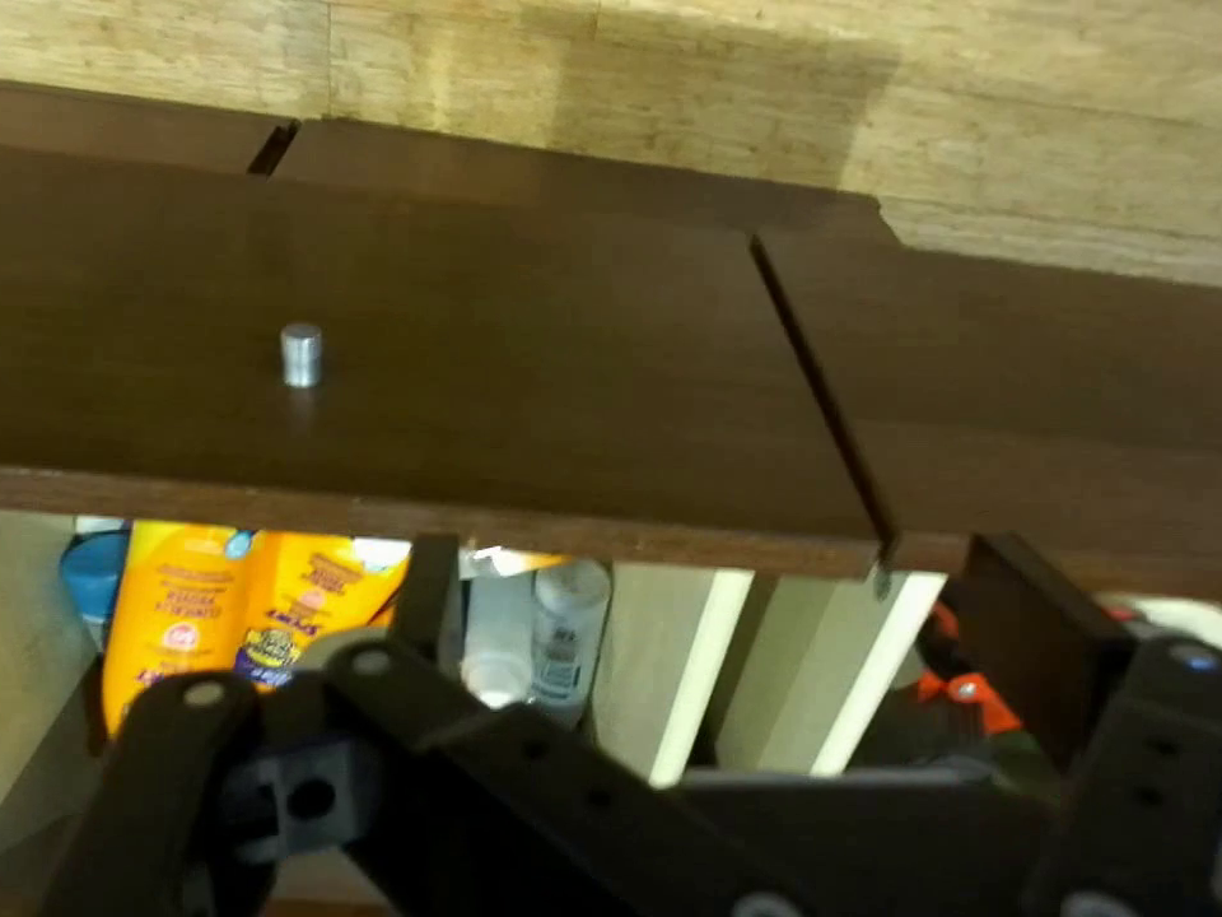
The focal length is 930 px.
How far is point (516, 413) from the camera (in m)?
0.298
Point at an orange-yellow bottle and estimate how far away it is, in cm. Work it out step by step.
Position in the image: (182, 590)
Endpoints: (114, 618), (239, 643)
Apparent size = sqrt((239 - 114)^2 + (643 - 618)^2) = 127 px
True size: about 5.7 cm
Depth = focal length * true size / apparent size = 930 * 5.7 / 127 = 41.7 cm
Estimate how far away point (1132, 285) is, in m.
0.444
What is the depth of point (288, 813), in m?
0.114
